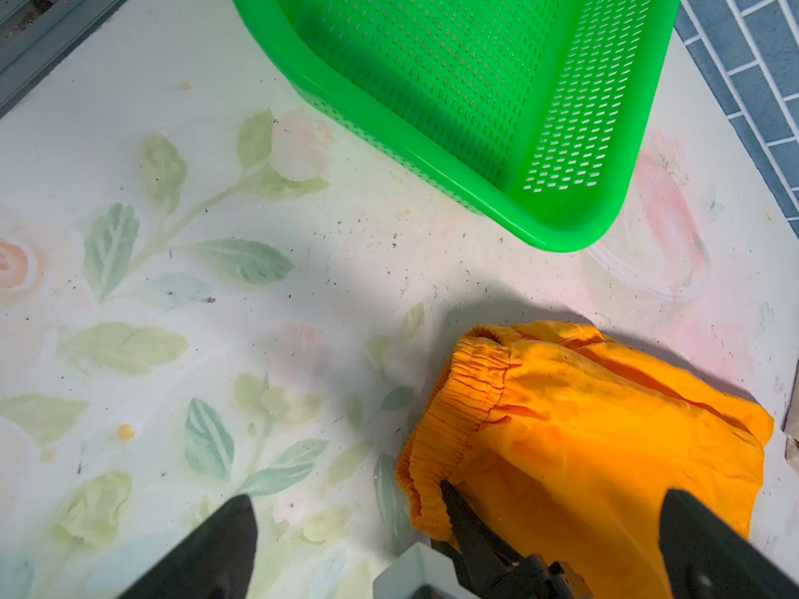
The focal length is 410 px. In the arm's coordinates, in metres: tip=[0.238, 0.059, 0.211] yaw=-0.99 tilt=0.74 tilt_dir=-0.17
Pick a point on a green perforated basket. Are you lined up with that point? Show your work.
Green perforated basket: pixel (457, 4)
Where the gripper would land, going straight down: (285, 369)
Error right in the image ~ 0.126 m
Error up in the image ~ 0.267 m
Image right, in the arm's axes = (cos(yaw), sin(yaw)) = (cos(-0.99), sin(-0.99)) = (0.549, -0.836)
Image up, in the arm's axes = (-sin(yaw), cos(yaw)) = (0.836, 0.549)
Move = error right * image right + error up * image up = 0.126 * (0.549, -0.836) + 0.267 * (0.836, 0.549) = (0.292, 0.041) m
New position = tip + move = (0.238, 0.059) + (0.292, 0.041) = (0.530, 0.100) m
Length of the move = sqrt(0.292**2 + 0.041**2) = 0.295 m
Lined up (within 0.02 m)? 0.295 >= 0.02, so no
